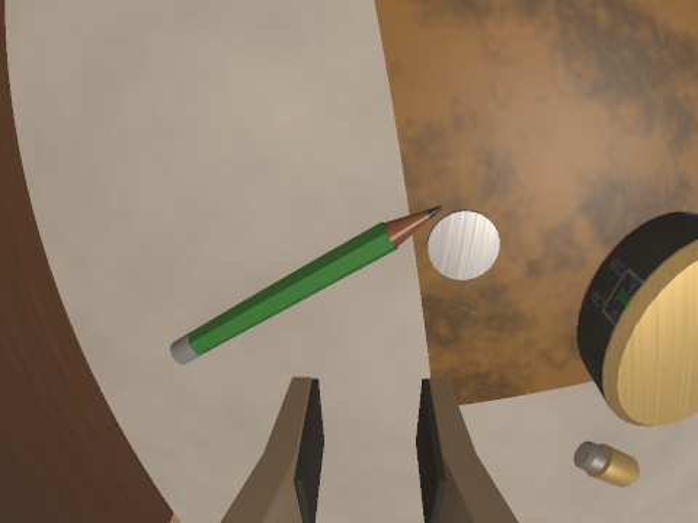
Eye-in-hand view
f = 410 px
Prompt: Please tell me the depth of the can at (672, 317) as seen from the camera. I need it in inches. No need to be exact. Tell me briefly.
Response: The range from the camera to the can at (672, 317) is 4 inches.

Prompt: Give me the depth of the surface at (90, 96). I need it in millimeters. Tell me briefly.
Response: From where the picture was taken, the surface at (90, 96) is about 131 millimeters away.

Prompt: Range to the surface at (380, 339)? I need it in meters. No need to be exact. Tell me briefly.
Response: From the viewpoint of this photo, the surface at (380, 339) is 0.16 meters away.

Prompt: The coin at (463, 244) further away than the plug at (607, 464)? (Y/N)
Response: N

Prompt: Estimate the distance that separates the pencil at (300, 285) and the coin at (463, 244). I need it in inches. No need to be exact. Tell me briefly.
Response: The distance separating the pencil at (300, 285) and the coin at (463, 244) is roughly 2 inches.

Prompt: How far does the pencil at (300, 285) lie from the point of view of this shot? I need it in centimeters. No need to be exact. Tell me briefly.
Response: Measured from the camera, the pencil at (300, 285) is 14 centimeters away.

